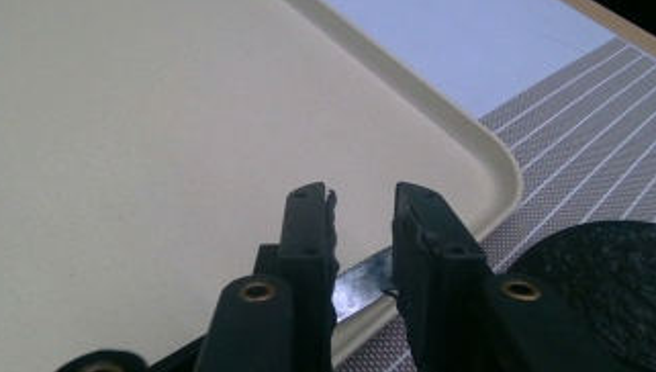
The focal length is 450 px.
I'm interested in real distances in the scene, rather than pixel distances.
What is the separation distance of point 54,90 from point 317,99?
124 millimetres

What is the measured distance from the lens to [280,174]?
0.642 ft

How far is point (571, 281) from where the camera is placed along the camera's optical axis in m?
0.171

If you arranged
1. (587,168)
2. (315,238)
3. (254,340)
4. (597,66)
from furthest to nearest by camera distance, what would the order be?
1. (597,66)
2. (587,168)
3. (315,238)
4. (254,340)

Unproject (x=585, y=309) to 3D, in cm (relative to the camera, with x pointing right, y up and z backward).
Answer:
(9.7, -4.7, -16.7)

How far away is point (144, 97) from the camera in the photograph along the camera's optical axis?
0.209m

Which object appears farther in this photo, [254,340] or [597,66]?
[597,66]

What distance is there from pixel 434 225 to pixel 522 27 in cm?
30.9

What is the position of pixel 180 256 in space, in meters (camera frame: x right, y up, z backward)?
(-0.054, -0.026, -0.162)

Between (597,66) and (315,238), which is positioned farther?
(597,66)

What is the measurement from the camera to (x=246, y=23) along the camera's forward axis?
0.262 meters

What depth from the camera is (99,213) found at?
166 mm

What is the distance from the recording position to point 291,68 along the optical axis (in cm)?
24.4

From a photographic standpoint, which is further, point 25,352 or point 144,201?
point 144,201

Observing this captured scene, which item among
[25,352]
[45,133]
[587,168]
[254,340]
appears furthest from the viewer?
[587,168]

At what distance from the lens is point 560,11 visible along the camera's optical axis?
0.370 m

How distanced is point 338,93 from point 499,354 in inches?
7.58

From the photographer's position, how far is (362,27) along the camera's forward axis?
0.290 meters

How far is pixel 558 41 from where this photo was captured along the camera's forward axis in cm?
33.5

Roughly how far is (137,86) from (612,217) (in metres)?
0.245

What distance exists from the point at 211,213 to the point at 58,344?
0.221 ft

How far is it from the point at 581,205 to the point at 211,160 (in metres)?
0.185

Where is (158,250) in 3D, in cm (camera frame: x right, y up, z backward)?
(-6.2, -2.4, -16.2)
